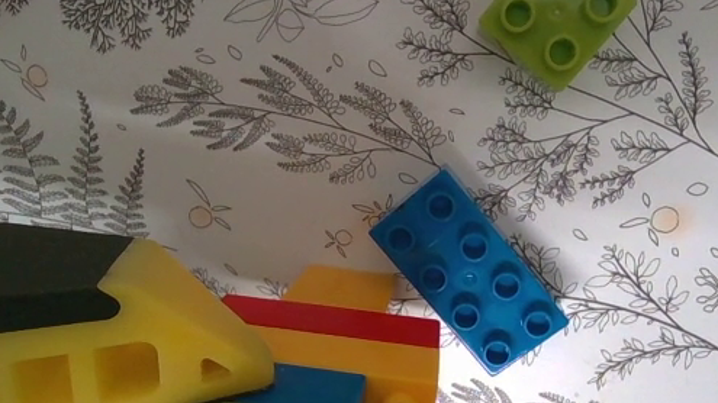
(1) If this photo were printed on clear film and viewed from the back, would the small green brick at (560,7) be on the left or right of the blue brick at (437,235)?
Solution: left
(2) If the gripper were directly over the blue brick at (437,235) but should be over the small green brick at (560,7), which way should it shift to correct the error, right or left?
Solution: right
